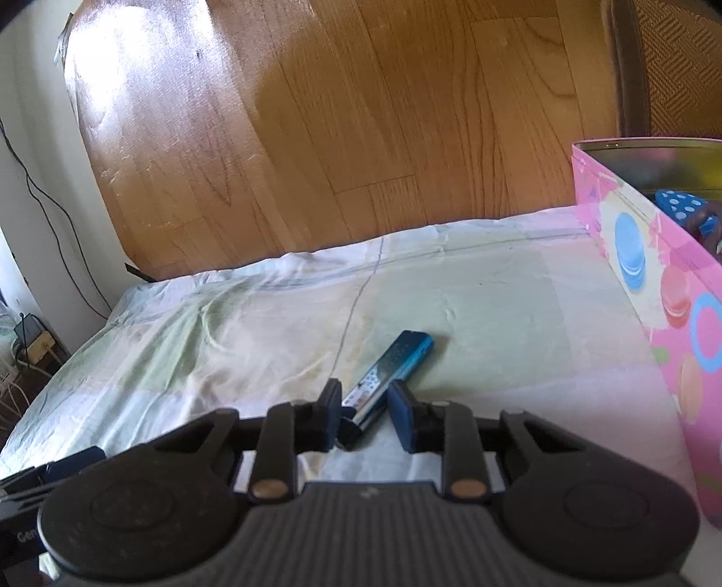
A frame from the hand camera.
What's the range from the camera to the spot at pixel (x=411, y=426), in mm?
About 96 mm.
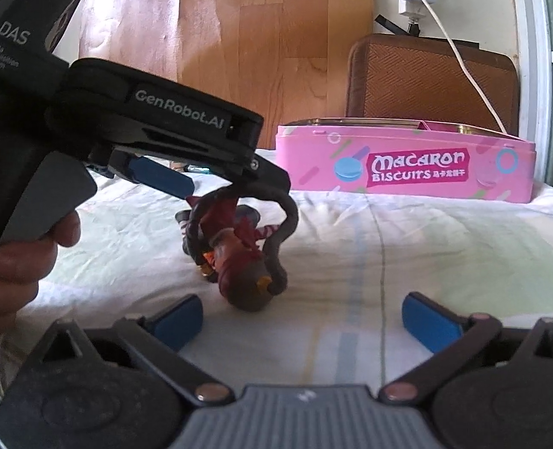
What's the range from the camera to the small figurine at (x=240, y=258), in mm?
About 146 mm.
